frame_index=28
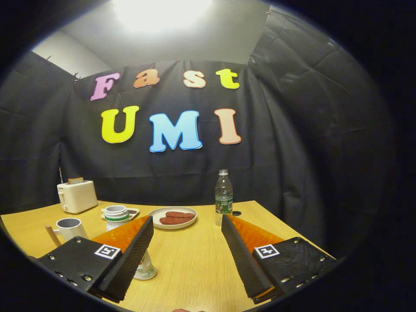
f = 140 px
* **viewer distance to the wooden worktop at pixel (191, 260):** 0.244m.
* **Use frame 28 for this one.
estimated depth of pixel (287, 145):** 0.791m.
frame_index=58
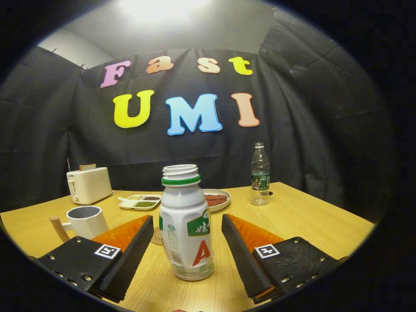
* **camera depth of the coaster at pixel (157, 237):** 0.260m.
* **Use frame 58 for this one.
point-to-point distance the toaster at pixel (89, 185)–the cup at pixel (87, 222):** 0.443m.
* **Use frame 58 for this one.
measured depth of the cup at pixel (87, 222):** 0.136m.
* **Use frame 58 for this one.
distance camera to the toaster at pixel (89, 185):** 0.441m.
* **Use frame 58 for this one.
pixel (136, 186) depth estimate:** 0.805m.
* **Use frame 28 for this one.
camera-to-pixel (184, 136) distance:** 0.897m.
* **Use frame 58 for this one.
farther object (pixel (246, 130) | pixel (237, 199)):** Pixel (246, 130).
